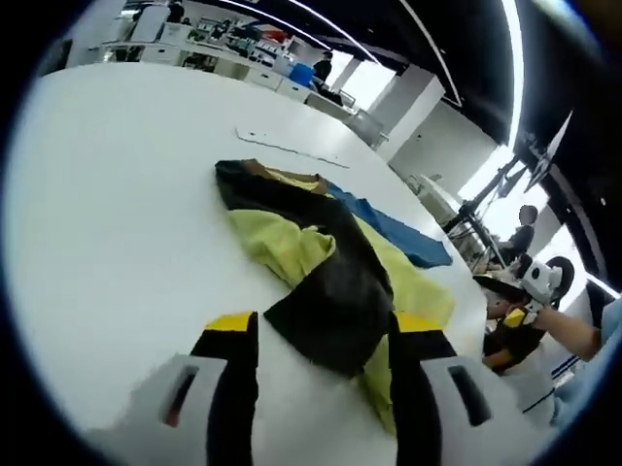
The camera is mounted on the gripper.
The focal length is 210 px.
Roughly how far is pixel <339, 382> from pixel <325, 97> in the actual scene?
The distance is about 272.7 centimeters.
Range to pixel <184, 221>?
Its depth is about 15.5 centimeters.
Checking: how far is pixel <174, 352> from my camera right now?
I'd estimate 8.6 centimeters.
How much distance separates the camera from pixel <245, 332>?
Pixel <245, 332> sits about 8.0 centimeters away.
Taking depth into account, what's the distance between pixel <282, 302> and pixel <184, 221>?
The distance is about 11.3 centimeters.
